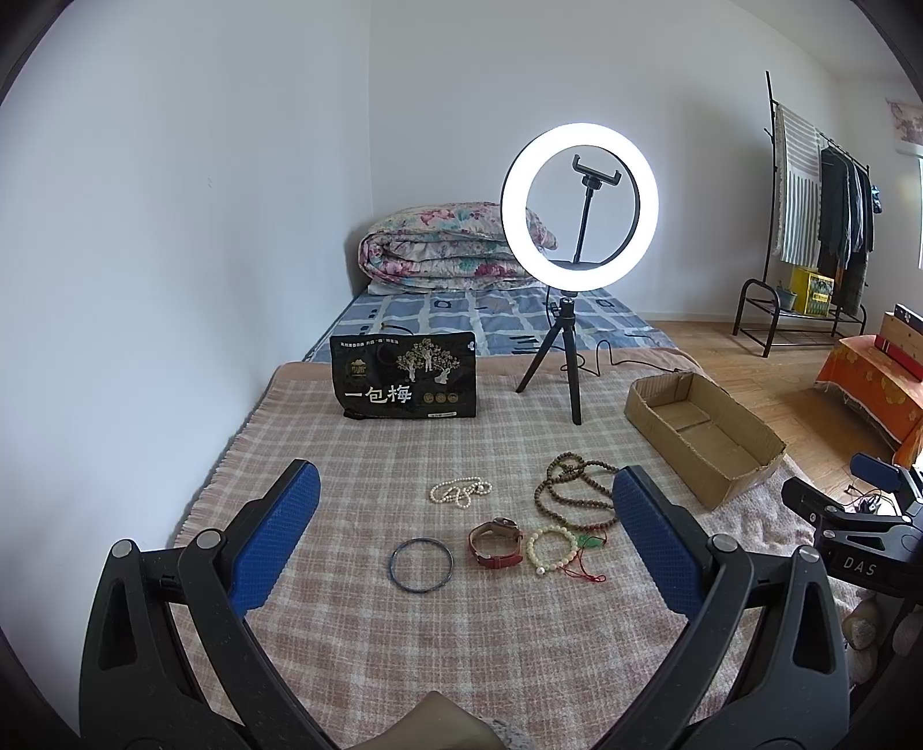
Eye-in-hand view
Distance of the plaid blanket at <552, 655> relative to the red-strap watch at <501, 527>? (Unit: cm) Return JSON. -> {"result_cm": 15.9}
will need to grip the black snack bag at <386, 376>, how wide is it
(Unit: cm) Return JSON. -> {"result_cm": 13.8}
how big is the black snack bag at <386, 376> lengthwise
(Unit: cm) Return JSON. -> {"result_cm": 23.3}
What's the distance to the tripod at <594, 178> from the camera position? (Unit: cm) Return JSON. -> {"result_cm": 42.1}
